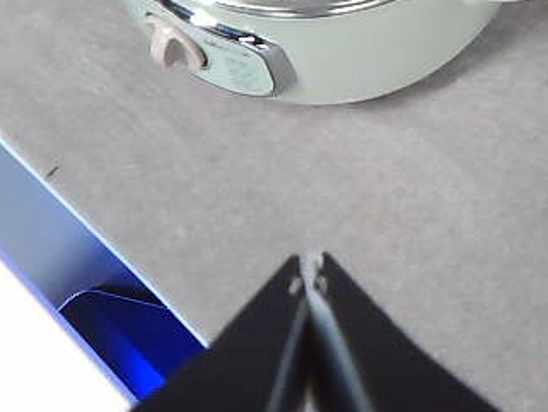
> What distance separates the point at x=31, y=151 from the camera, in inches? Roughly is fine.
~20 in
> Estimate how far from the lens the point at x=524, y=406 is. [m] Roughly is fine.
~0.43 m
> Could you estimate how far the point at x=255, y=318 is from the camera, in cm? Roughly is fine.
~11 cm
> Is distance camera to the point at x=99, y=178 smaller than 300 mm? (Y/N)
N
